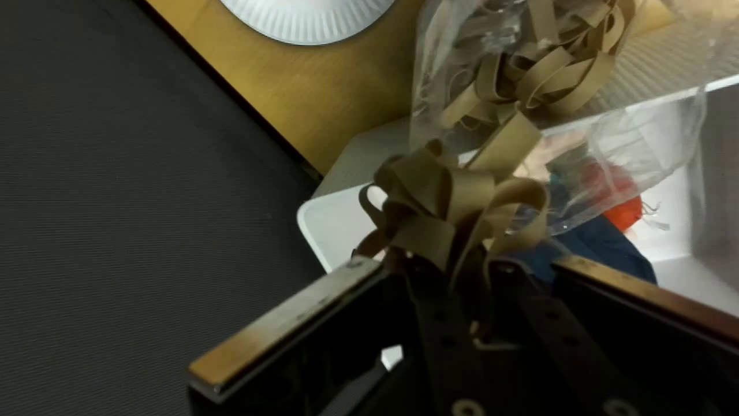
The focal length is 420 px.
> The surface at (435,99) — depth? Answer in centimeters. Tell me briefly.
About 28.2 cm.
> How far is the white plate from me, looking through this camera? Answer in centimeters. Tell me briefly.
Maybe 42.6 cm.
